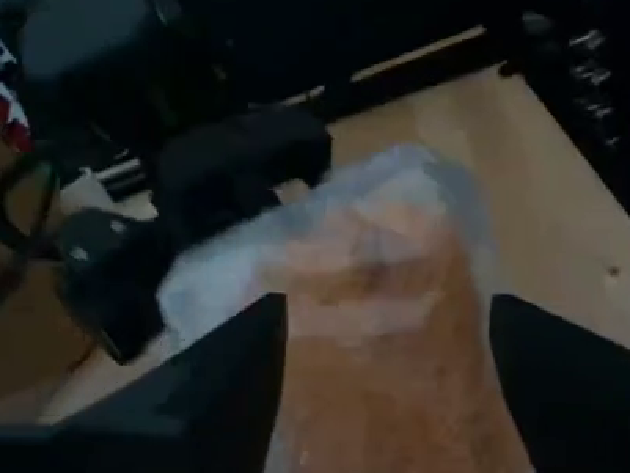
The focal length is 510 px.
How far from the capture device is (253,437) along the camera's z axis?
82 mm

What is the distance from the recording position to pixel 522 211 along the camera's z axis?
347 millimetres

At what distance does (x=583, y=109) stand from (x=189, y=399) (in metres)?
0.46

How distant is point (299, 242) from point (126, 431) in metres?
0.10

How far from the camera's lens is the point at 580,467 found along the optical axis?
0.07 meters

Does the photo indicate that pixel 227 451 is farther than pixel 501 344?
No

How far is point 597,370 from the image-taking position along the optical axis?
6.9cm

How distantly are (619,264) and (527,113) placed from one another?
232mm

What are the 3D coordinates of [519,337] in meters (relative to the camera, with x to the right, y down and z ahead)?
(0.037, 0.018, 0.089)

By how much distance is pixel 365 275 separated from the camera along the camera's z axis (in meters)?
0.13

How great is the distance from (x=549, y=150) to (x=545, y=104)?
89 mm

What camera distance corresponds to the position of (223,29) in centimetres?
67.5

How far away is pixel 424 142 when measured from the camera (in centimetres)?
49.8

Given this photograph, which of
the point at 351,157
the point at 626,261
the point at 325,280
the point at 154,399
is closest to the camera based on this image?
the point at 154,399

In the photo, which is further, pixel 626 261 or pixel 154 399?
pixel 626 261

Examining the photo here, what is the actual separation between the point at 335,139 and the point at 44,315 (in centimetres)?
35.7

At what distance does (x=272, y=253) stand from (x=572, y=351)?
0.279 ft

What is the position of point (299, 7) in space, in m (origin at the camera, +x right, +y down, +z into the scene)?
(-0.020, -0.300, 0.661)

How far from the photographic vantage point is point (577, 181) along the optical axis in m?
0.35

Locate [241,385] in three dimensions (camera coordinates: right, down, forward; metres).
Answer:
(-0.011, 0.022, 0.074)

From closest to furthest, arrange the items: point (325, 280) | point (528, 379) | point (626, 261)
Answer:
1. point (528, 379)
2. point (325, 280)
3. point (626, 261)

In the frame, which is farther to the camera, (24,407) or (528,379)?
(24,407)

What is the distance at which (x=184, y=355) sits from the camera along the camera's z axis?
7.7cm
